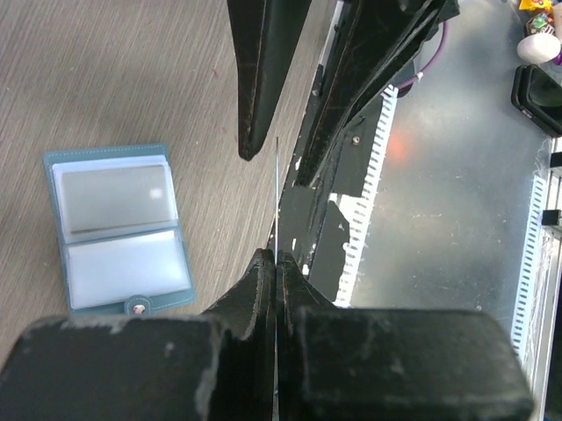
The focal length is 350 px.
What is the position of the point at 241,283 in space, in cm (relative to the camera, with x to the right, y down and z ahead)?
(-1.2, 2.1, 10.0)

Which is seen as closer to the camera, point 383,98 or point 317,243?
point 317,243

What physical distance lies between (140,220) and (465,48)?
0.555 m

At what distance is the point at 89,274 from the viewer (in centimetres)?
28.4

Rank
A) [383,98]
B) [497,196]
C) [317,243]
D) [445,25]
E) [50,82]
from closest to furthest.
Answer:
1. [50,82]
2. [317,243]
3. [383,98]
4. [445,25]
5. [497,196]

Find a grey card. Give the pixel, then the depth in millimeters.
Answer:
[113, 197], 308 millimeters

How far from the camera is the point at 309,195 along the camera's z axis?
412mm

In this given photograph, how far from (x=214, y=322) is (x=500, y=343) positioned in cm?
2.7

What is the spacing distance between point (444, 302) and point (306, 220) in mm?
262

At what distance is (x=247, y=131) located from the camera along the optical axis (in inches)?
5.23

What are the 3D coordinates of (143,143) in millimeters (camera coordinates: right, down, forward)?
(-134, -67, 332)

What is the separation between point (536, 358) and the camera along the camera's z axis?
0.600 metres

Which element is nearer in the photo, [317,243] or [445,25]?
[317,243]

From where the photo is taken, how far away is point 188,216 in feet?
1.144

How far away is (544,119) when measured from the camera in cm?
60.8

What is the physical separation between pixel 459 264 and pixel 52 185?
530 mm

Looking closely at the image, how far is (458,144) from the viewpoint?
53.2 centimetres

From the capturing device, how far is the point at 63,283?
0.299 m
